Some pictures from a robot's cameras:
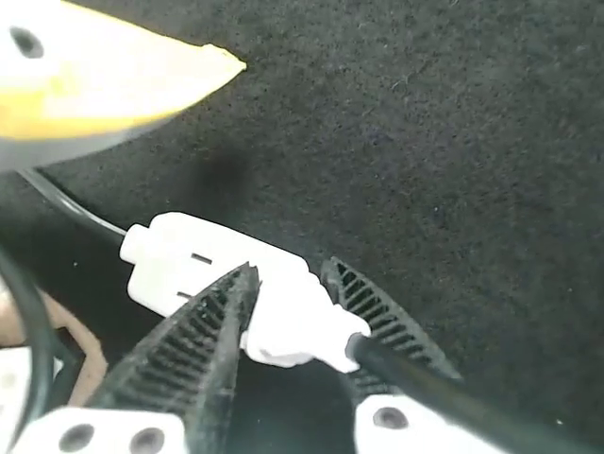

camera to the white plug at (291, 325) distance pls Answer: 0.110 m
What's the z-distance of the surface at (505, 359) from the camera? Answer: 0.132 m
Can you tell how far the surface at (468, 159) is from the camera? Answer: 0.135 m
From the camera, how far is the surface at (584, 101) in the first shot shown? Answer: 0.133 m
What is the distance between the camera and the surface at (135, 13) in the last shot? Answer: 0.142 m
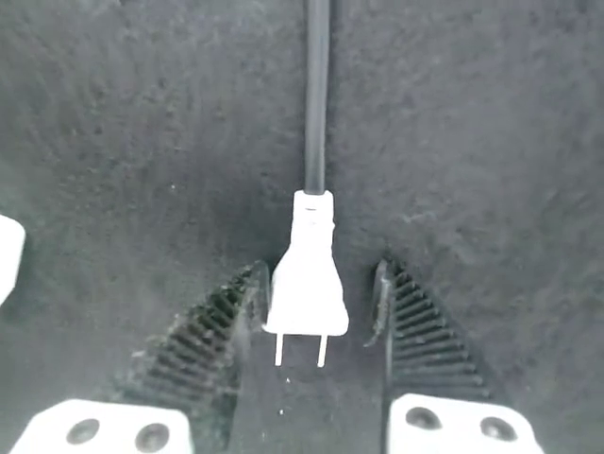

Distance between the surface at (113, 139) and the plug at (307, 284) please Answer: 0.060 m
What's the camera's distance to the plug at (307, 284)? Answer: 0.112 m
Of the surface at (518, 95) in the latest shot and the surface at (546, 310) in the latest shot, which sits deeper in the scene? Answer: The surface at (546, 310) in the latest shot
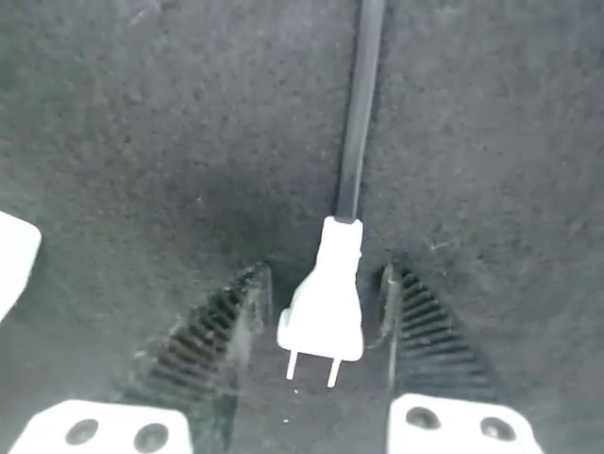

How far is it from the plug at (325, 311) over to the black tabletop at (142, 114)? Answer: 0.064 m
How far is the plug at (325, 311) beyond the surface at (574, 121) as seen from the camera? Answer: 0.022 m
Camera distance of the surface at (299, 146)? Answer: 0.096 m
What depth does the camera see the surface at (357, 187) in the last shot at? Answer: 0.099 m
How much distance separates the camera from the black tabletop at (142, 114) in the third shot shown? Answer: 0.094 m
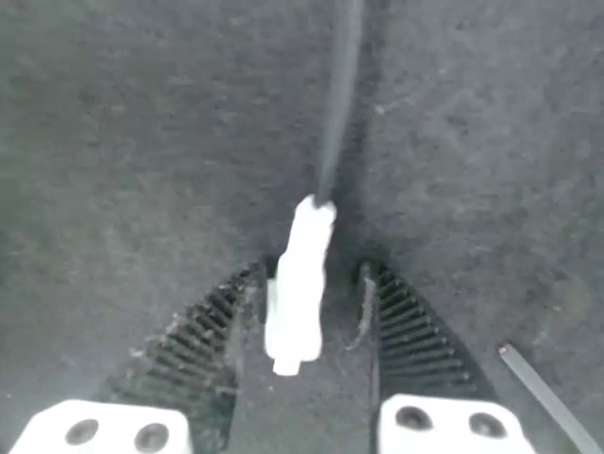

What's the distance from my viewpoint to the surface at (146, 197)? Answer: 0.108 m
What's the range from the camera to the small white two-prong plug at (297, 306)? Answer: 0.113 m
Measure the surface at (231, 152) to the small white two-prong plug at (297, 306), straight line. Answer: 0.044 m
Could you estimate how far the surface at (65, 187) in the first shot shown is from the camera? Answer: 0.144 m
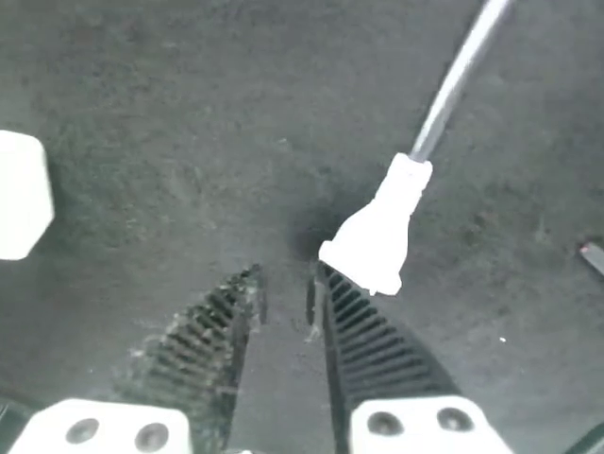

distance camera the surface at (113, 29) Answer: 0.095 m
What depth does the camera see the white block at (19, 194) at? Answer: 0.110 m
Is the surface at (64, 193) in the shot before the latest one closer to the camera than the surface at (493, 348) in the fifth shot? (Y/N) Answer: Y
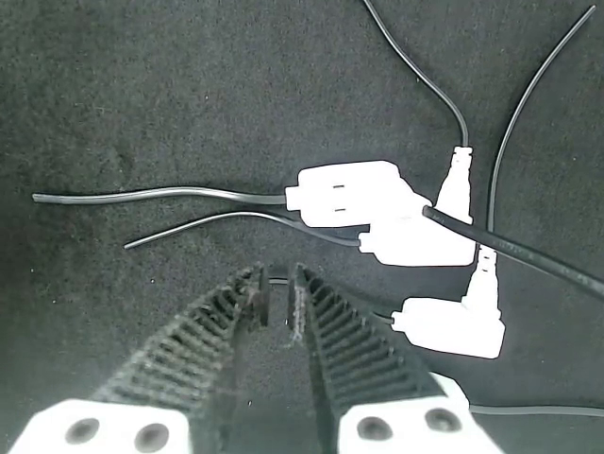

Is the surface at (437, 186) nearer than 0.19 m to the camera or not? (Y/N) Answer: N
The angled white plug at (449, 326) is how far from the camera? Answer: 0.250 m
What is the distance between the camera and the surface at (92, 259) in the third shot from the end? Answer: 0.120 m
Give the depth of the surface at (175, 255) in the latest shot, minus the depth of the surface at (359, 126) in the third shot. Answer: 0.153 m
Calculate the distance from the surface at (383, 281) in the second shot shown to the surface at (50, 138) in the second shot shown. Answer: 0.089 m
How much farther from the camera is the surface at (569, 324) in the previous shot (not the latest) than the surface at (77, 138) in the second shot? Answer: 0.036 m
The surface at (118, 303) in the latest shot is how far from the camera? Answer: 0.249 m
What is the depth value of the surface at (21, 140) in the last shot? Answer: 0.226 m
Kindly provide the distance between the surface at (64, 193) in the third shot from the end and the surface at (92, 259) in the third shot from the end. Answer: 0.021 m
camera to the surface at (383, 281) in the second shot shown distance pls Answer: 0.108 m
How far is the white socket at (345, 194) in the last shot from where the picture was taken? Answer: 0.220 m
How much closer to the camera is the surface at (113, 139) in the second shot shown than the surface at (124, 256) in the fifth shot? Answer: 0.029 m
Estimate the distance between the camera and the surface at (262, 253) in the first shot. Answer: 0.127 m
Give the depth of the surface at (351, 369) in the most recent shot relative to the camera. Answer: 0.092 m
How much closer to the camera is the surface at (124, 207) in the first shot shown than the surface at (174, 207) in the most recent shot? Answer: 0.096 m
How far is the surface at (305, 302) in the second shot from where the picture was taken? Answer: 0.115 m
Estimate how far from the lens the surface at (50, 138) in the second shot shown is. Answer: 0.104 m
